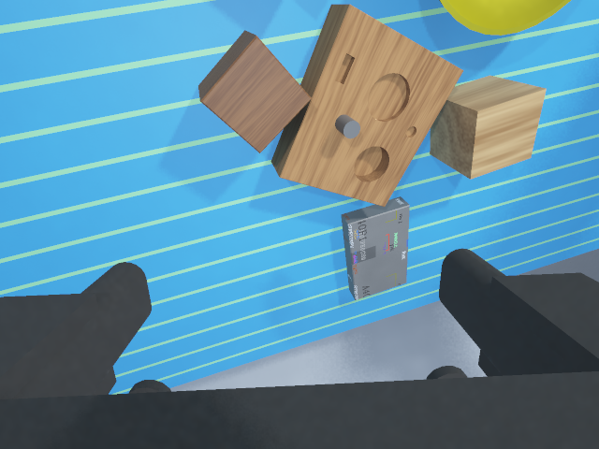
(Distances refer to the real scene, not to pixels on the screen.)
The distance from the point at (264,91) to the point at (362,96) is 0.06 metres.
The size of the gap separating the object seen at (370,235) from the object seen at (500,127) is 0.04 metres.
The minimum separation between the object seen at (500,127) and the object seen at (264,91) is 0.10 metres.
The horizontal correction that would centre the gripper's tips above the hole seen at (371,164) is 0.09 metres.
